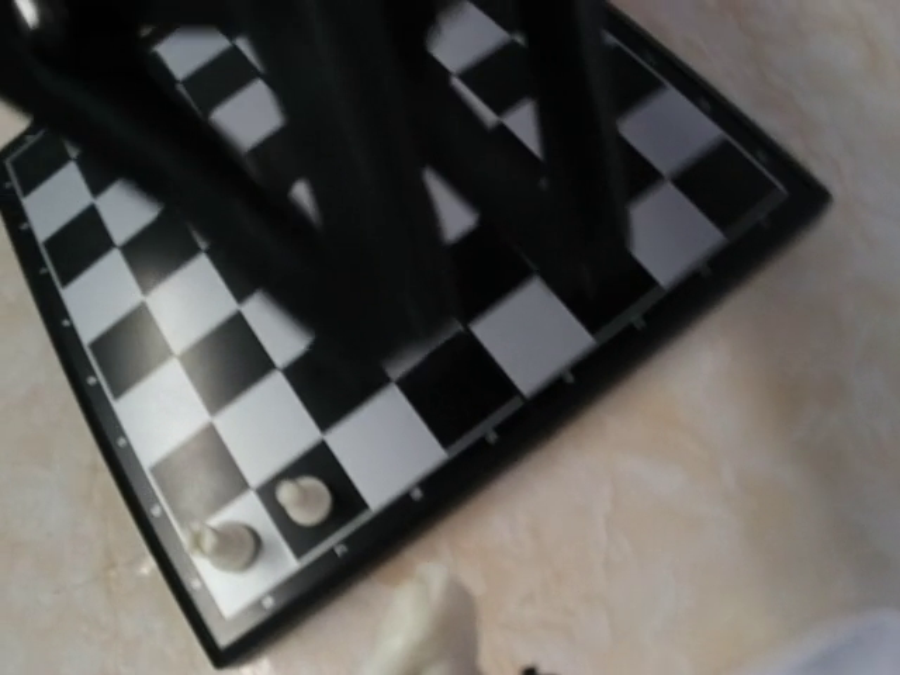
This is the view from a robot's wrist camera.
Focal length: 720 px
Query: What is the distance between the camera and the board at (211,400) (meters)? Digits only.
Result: 0.261
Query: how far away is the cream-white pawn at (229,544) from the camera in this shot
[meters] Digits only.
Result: 0.230
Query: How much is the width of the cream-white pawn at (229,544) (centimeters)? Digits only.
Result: 1.6
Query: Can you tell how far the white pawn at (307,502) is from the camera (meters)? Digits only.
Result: 0.235
